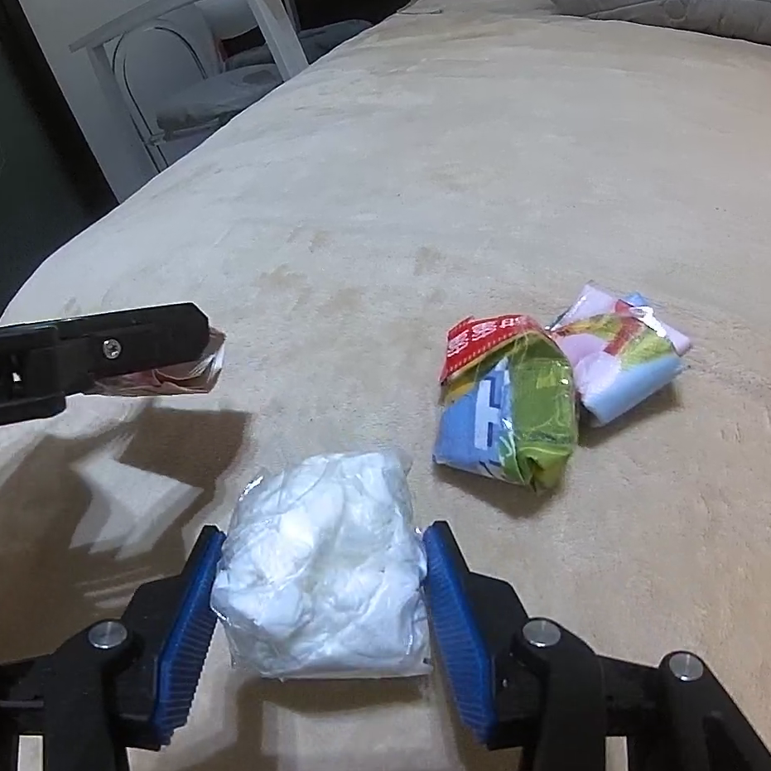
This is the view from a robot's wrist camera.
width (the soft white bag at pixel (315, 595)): 4 cm
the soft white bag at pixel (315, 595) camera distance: 10 cm
